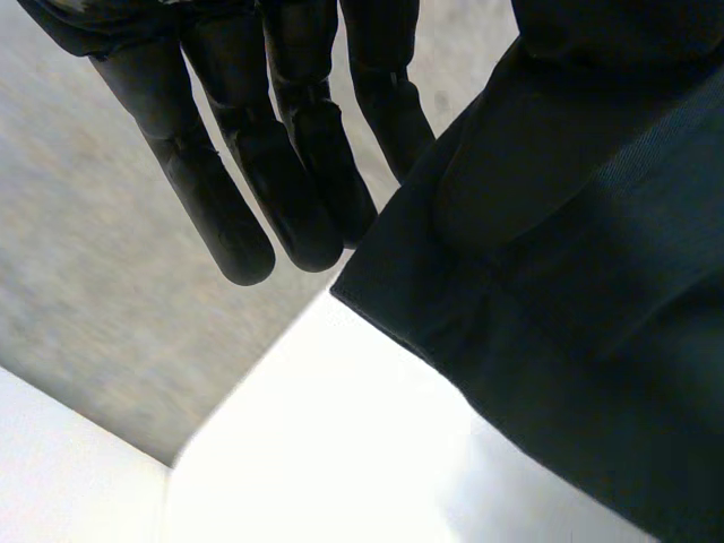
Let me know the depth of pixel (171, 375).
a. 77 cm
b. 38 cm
a
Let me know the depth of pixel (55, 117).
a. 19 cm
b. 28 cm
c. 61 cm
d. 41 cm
c
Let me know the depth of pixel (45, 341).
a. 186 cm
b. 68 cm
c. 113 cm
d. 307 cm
b
